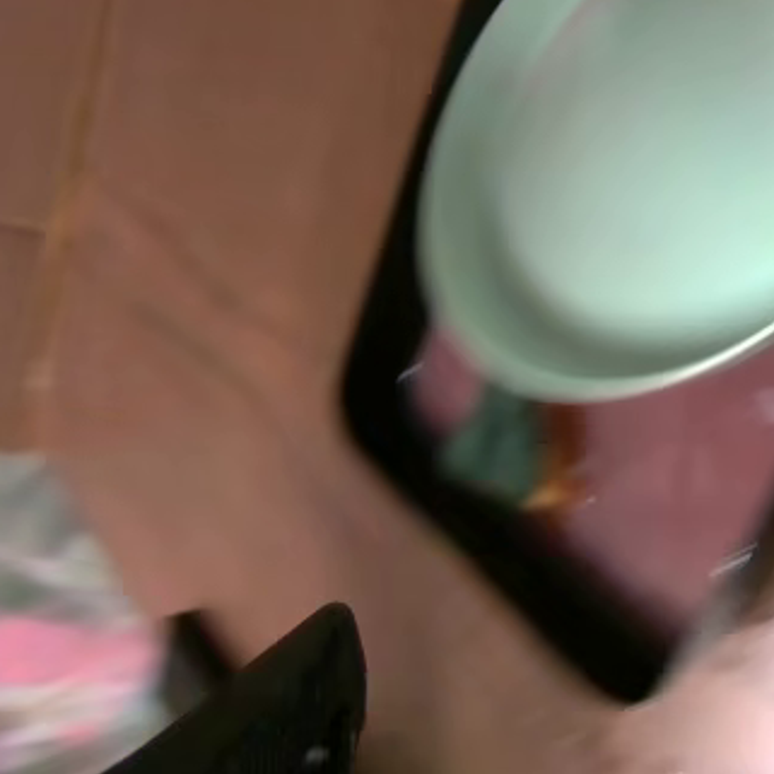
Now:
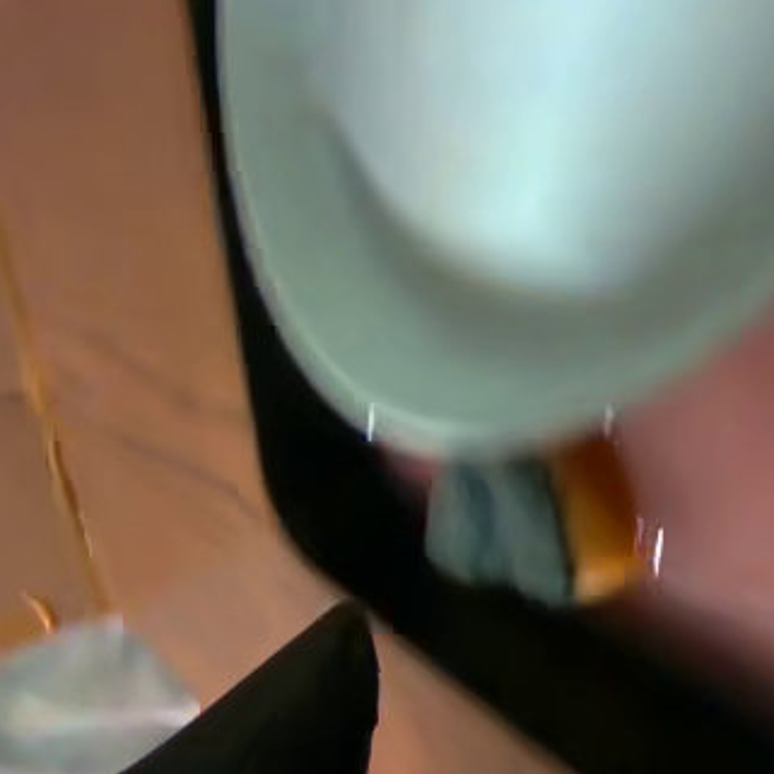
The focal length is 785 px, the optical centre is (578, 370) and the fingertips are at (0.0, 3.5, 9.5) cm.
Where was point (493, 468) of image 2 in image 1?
[511, 417]
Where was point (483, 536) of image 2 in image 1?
[484, 454]
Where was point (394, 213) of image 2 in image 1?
[513, 261]
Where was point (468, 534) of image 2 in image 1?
[475, 451]
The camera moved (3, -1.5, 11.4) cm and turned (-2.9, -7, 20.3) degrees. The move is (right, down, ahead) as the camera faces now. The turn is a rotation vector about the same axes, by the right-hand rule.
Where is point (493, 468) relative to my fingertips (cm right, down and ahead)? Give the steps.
In image 1: (511, 417)
Lens distortion: small
Without the rotation = (511, 417) rotated by (2.9, 7, -20.3) degrees = (619, 381)
Parallax in x = 619 - 493 = 126 px
Pixels from centre = 619 - 578 = 41 px
Depth = (focal length × move right - pixels from centre × move ahead) / parallax = (785 × 3 - 41 × 11.4) / 126 = (2355 - 467.4) / 126 = 1887.6 / 126 = 15.0 cm
Right of the camera = (x - centre x) × depth / focal length = (493 - 578) × 15.0 / 785 = -1.6 cm
Down from the camera = (y - centre y) × depth / focal length = (468 - 370) × 15.0 / 785 = 1.9 cm
From the fingertips = (right, down, depth) - fingertips = (-1.6, 1.9, 15.0) - (0.0, 3.5, 9.5) = (-1.6, -1.6, 5.5) cm
Between the fingers? no
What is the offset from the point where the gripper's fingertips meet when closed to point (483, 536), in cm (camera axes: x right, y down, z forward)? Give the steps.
In image 1: (484, 454)
Lens distortion: small
Without the rotation = (484, 454) rotated by (2.9, 7, -20.3) degrees = (606, 425)
Parallax in x = 606 - 483 = 123 px
Pixels from centre = 606 - 578 = 28 px
Depth = (focal length × move right - pixels from centre × move ahead) / parallax = (785 × 3 - 28 × 11.4) / 123 = (2355 - 319.2) / 123 = 2035.8 / 123 = 16.6 cm
Right of the camera = (x - centre x) × depth / focal length = (483 - 578) × 16.6 / 785 = -2.0 cm
Down from the camera = (y - centre y) × depth / focal length = (536 - 370) × 16.6 / 785 = 3.5 cm
From the fingertips = (right, down, depth) - fingertips = (-2.0, 3.5, 16.6) - (0.0, 3.5, 9.5) = (-2.0, 0.0, 7.1) cm
Between the fingers? no
